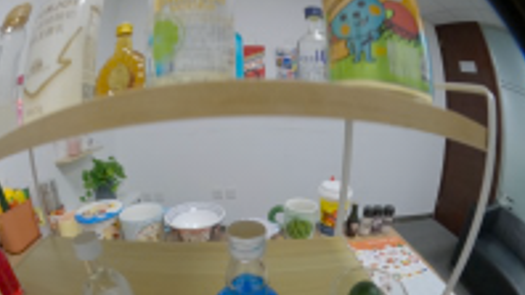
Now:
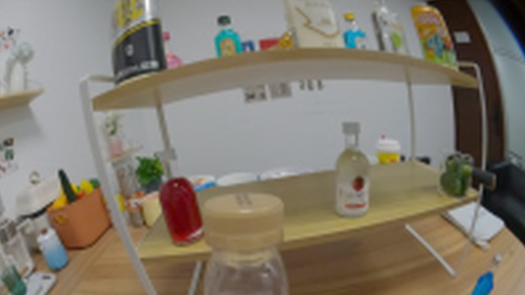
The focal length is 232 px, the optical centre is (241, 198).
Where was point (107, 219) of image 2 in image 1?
[36, 229]
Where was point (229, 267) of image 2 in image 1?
moved
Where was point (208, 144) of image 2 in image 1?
[173, 151]
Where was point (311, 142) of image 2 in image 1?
[281, 161]
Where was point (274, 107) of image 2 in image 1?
[246, 120]
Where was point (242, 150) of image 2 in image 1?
[207, 161]
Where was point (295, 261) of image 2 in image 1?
out of view
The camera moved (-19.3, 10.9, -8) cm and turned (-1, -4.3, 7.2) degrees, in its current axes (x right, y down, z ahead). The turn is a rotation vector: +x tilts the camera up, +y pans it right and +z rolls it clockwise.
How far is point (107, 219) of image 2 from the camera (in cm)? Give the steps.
In image 1: (36, 229)
Lens distortion: too large to triangulate
Estimated depth ≈ 69.4 cm
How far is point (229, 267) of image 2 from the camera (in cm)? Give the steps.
In image 1: it moved, so can't triangulate
Estimated depth ≈ 9.1 cm
